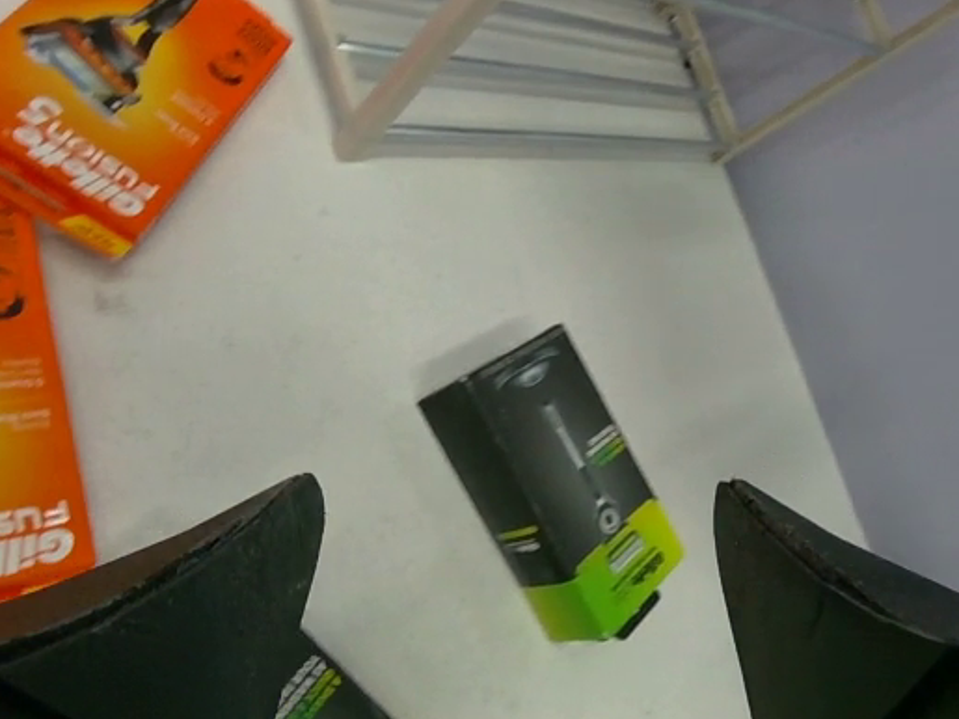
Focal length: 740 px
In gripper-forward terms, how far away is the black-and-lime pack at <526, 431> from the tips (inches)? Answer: 7.3
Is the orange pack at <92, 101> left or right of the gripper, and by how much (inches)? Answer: left 8.8
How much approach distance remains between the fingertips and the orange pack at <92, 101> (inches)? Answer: 10.1
